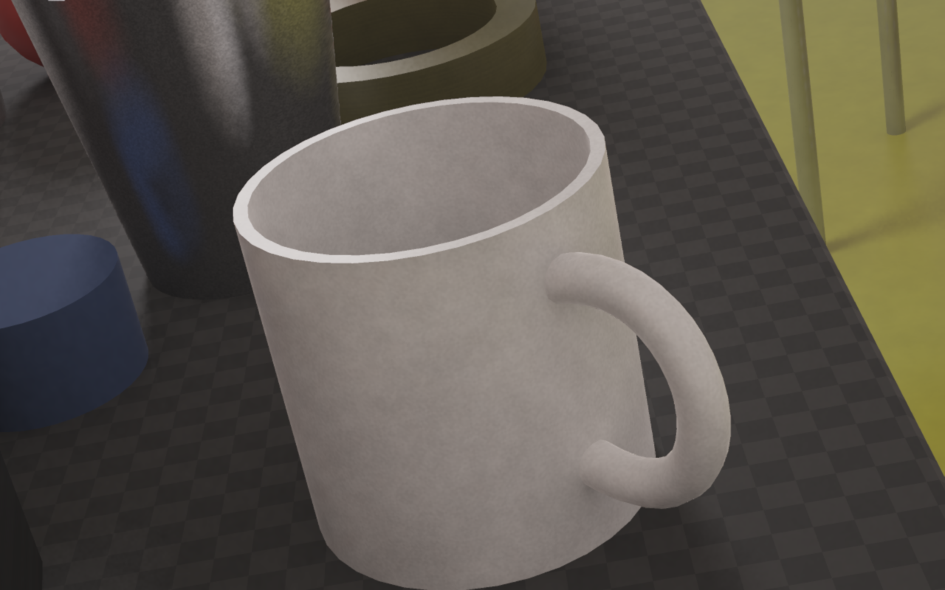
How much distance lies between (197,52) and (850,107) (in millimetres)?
2251

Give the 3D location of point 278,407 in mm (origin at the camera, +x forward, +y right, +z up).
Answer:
(426, -49, -29)

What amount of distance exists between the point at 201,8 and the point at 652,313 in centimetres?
18.5

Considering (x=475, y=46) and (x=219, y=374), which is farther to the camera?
(x=475, y=46)

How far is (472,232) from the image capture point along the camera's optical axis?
39.0 centimetres

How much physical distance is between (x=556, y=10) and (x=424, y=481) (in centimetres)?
35.9

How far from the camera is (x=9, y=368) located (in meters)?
0.43

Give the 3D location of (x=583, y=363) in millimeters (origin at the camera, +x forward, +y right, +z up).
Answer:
(334, 22, -14)

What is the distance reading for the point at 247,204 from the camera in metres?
0.35

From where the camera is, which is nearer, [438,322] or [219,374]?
[438,322]

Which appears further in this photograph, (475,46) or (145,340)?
(475,46)

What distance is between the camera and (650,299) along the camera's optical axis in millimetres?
304

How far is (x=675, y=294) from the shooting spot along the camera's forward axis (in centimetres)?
44.0

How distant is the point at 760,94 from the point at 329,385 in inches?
95.93

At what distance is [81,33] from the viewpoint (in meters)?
0.44

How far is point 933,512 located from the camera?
0.34 metres

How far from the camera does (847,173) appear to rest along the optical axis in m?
2.38
